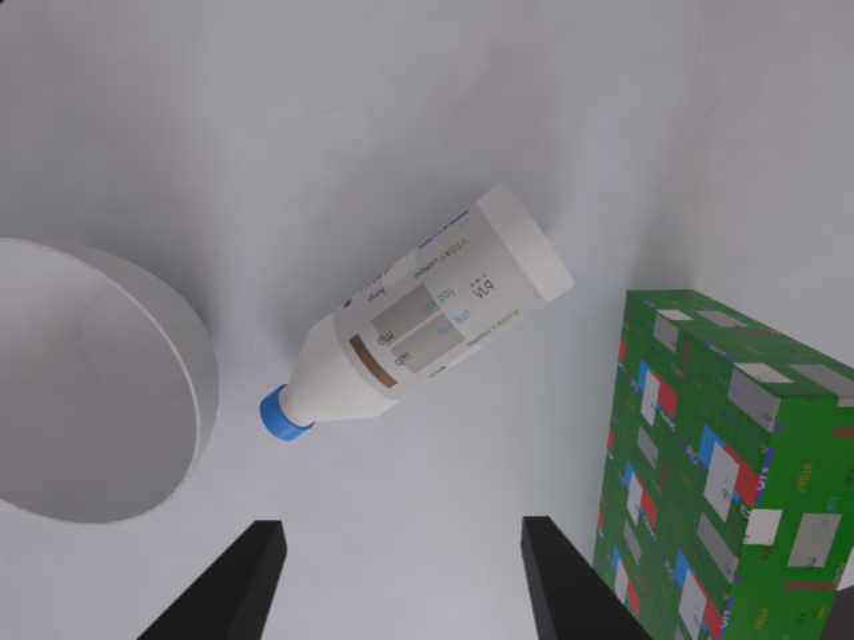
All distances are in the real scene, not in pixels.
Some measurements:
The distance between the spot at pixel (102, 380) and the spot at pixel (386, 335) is 22 cm.
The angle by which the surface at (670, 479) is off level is 90 degrees.
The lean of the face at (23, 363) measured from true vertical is 32 degrees.
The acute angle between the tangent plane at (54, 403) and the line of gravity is 33 degrees.
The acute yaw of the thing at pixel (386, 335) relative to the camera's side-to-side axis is 38 degrees.
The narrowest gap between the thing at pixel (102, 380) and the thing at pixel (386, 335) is 2 cm.
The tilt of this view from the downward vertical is 19 degrees.
